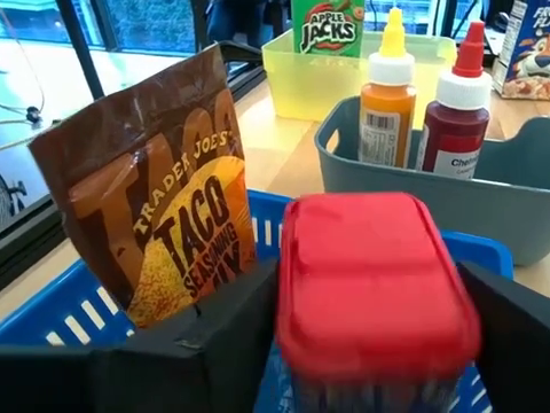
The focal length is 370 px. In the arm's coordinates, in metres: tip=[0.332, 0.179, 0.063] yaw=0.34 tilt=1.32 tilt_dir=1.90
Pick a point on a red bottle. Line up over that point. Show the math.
Red bottle: pixel (458, 109)
Going straight down, the gripper lands at: (365, 274)
Error right in the picture: about 0.057 m
Error up in the picture: about 0.109 m
Picture right, in the arm's axes = (cos(yaw), sin(yaw)) = (cos(0.34), sin(0.34)) = (0.943, 0.333)
Picture up, in the arm's axes = (-sin(yaw), cos(yaw)) = (-0.333, 0.943)
Move = error right * picture right + error up * picture up = 0.057 * (0.943, 0.333) + 0.109 * (-0.333, 0.943) = (0.017, 0.122) m
New position = tip + move = (0.332, 0.179) + (0.017, 0.122) = (0.349, 0.301) m
Length of the move = sqrt(0.017^2 + 0.122^2) = 0.123 m
Lined up to begin with (within 0.02 m)? 0.123 >= 0.02, so no
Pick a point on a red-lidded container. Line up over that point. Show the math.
Red-lidded container: pixel (376, 296)
Going straight down, the gripper lands at: (365, 274)
Error right in the picture: about -0.001 m
Error up in the picture: about -0.023 m
Picture right, in the arm's axes = (cos(yaw), sin(yaw)) = (cos(0.34), sin(0.34)) = (0.943, 0.333)
Picture up, in the arm's axes = (-sin(yaw), cos(yaw)) = (-0.333, 0.943)
Move = error right * picture right + error up * picture up = -0.001 * (0.943, 0.333) + (-0.023) * (-0.333, 0.943) = (0.007, -0.022) m
New position = tip + move = (0.332, 0.179) + (0.007, -0.022) = (0.339, 0.157) m
Length of the move = sqrt(0.007^2 + (-0.022)^2) = 0.023 m
Lined up to begin with (within 0.02 m)? 0.023 >= 0.02, so no
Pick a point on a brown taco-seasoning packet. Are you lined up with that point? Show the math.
Brown taco-seasoning packet: pixel (156, 219)
Going straight down, the gripper lands at: (365, 274)
Error right in the picture: about -0.058 m
Error up in the picture: about 0.001 m
Picture right, in the arm's axes = (cos(yaw), sin(yaw)) = (cos(0.34), sin(0.34)) = (0.943, 0.333)
Picture up, in the arm's axes = (-sin(yaw), cos(yaw)) = (-0.333, 0.943)
Move = error right * picture right + error up * picture up = -0.058 * (0.943, 0.333) + 0.001 * (-0.333, 0.943) = (-0.055, -0.018) m
New position = tip + move = (0.332, 0.179) + (-0.055, -0.018) = (0.277, 0.161) m
Length of the move = sqrt((-0.055)^2 + (-0.018)^2) = 0.058 m
Lined up (within 0.02 m)? 0.058 >= 0.02, so no
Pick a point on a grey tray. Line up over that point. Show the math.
Grey tray: pixel (534, 172)
Going straight down, the gripper lands at: (365, 274)
Error right in the picture: about 0.131 m
Error up in the picture: about 0.147 m
Picture right, in the arm's axes = (cos(yaw), sin(yaw)) = (cos(0.34), sin(0.34)) = (0.943, 0.333)
Picture up, in the arm's axes = (-sin(yaw), cos(yaw)) = (-0.333, 0.943)
Move = error right * picture right + error up * picture up = 0.131 * (0.943, 0.333) + 0.147 * (-0.333, 0.943) = (0.075, 0.182) m
New position = tip + move = (0.332, 0.179) + (0.075, 0.182) = (0.407, 0.361) m
Length of the move = sqrt(0.075^2 + 0.182^2) = 0.197 m
Lined up to begin with (within 0.02 m)? 0.197 >= 0.02, so no
